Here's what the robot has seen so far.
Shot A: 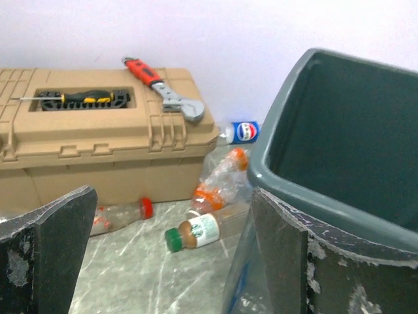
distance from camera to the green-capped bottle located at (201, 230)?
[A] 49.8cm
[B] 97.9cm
A

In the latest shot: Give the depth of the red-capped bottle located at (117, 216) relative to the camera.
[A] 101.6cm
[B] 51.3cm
B

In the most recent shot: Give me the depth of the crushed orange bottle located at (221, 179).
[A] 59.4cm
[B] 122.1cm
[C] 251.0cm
A

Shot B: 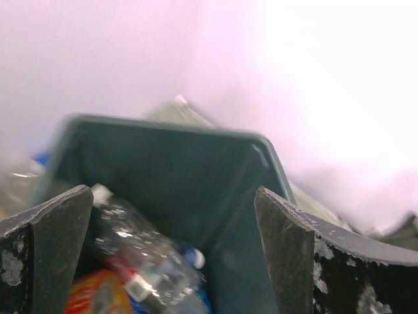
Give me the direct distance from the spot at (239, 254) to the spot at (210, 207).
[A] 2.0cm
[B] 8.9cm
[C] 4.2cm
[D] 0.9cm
B

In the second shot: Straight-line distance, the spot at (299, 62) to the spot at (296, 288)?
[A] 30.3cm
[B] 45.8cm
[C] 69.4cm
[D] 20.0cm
C

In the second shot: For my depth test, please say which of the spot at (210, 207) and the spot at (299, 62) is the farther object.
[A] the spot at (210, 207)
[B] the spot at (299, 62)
B

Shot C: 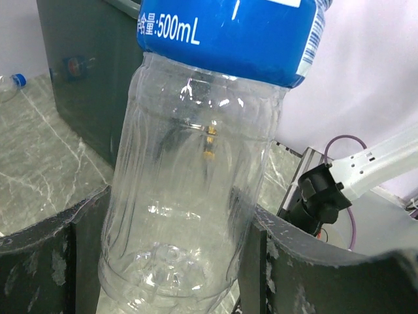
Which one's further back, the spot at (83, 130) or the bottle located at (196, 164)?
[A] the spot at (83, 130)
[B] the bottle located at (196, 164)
A

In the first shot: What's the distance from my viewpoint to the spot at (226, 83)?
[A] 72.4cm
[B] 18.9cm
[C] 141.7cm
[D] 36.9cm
A

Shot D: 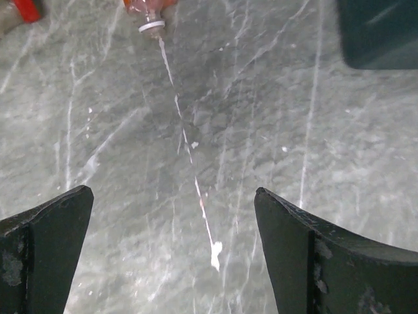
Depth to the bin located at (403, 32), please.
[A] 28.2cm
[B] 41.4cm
A

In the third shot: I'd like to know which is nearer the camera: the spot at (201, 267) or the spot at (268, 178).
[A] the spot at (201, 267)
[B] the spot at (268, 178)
A

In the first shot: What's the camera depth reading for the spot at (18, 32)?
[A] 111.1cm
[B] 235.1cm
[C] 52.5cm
C

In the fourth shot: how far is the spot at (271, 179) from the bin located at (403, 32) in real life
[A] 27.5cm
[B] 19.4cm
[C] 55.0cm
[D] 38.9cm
B

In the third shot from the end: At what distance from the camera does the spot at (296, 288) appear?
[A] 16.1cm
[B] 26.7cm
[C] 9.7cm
C

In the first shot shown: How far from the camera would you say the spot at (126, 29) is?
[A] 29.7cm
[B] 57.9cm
B

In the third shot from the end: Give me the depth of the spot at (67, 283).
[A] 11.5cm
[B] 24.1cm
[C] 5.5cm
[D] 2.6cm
A

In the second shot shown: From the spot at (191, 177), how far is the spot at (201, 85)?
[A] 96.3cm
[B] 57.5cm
B

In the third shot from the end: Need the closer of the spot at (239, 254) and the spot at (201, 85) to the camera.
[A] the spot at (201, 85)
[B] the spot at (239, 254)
B

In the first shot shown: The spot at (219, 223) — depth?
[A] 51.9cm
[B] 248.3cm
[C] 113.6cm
A

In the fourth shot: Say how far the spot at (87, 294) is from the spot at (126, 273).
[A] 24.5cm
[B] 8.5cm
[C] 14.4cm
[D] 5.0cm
D

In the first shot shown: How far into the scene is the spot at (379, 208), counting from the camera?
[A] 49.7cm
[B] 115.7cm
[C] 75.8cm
A

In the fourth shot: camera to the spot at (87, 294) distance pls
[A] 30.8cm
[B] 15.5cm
A

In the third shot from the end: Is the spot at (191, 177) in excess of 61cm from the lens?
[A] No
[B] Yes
A

